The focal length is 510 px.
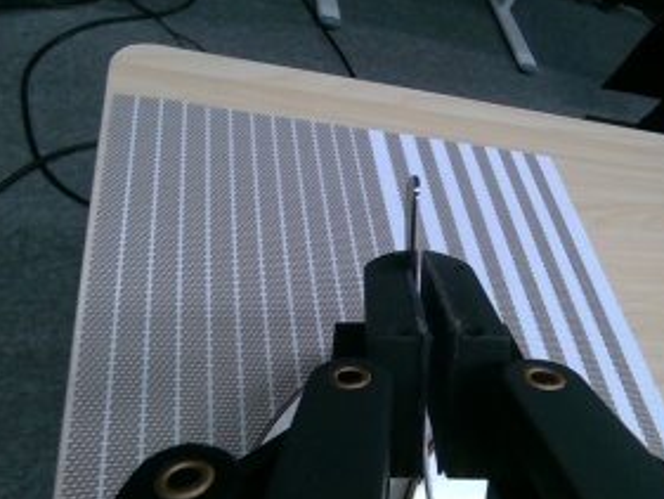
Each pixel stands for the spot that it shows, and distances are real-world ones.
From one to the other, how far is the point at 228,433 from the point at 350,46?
5.028ft

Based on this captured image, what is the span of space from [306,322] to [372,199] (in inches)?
3.69

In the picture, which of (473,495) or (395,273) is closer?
(395,273)

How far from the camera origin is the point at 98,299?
0.229m

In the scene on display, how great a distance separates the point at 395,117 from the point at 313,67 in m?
1.188

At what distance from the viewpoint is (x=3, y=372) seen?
2.664 feet

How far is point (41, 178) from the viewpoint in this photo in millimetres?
1016

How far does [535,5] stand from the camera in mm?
2140

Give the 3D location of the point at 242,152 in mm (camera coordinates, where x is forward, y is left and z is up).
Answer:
(300, 51, 55)

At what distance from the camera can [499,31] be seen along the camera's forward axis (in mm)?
1910

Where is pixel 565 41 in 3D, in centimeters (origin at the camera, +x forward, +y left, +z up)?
(203.4, -95.5, 84.9)

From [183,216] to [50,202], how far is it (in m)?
0.857

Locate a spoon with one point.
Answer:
(414, 230)

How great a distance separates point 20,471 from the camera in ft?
2.448

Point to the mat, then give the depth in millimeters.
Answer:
(223, 249), 260 millimeters

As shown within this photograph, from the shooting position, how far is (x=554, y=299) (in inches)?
11.91

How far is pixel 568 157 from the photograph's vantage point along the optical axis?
39.1 centimetres

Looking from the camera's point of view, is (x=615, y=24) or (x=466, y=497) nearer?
(x=466, y=497)

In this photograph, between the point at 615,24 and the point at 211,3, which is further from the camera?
the point at 615,24
